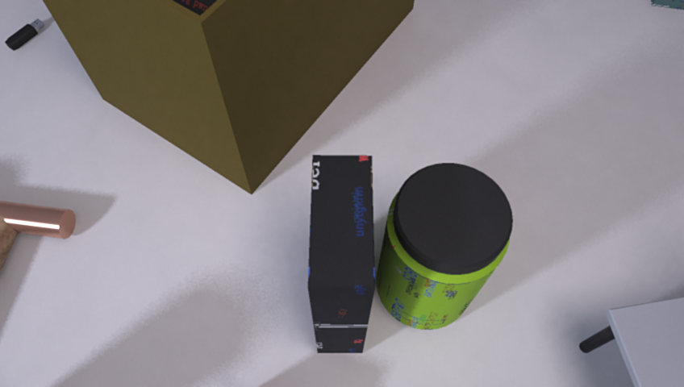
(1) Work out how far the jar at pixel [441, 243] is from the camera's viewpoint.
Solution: About 0.34 m.
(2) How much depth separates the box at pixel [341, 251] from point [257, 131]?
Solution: About 0.15 m.
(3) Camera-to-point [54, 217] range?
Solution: About 0.48 m.
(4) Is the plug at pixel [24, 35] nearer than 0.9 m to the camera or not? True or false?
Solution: True.
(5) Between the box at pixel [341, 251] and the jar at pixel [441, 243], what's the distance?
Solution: About 0.07 m.
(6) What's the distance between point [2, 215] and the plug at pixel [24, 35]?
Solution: About 0.23 m.
